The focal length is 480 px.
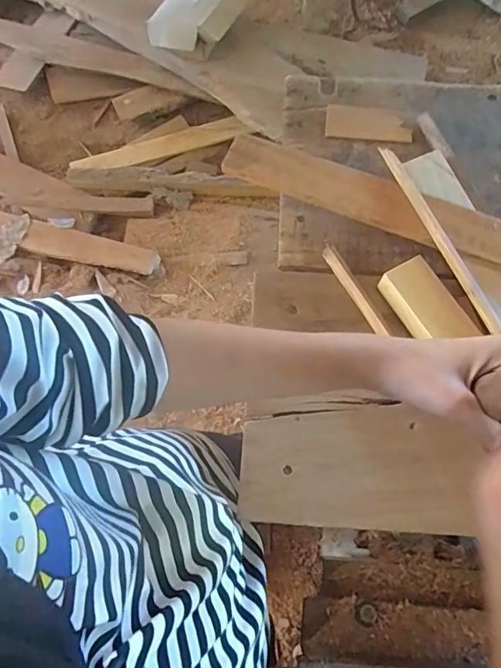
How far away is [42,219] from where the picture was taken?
1484mm

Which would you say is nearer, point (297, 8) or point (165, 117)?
point (165, 117)

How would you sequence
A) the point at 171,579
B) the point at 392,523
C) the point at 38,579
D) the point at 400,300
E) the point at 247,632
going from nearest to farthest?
the point at 38,579 → the point at 171,579 → the point at 247,632 → the point at 392,523 → the point at 400,300

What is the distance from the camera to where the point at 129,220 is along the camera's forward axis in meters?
1.498

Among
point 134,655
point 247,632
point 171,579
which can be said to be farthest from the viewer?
point 247,632

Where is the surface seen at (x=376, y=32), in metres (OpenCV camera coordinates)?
(0.471, -1.121, 1.805)

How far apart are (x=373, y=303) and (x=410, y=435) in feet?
0.466

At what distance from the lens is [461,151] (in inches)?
23.09

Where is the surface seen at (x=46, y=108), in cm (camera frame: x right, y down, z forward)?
(-71.9, -79.6, 171.2)

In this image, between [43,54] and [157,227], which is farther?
[43,54]

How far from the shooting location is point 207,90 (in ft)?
5.211

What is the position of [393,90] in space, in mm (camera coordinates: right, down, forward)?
(185, -313, 624)

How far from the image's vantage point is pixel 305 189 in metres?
0.524

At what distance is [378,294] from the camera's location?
0.526m

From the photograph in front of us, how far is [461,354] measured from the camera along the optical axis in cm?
32.2

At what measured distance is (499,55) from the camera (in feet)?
6.028

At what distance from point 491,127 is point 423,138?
3.40 inches

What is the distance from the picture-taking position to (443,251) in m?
0.507

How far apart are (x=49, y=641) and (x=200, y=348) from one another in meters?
0.190

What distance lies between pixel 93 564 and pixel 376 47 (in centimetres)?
198.3

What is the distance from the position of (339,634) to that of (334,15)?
71.34 inches

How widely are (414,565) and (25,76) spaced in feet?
6.199

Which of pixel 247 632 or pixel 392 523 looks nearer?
pixel 247 632
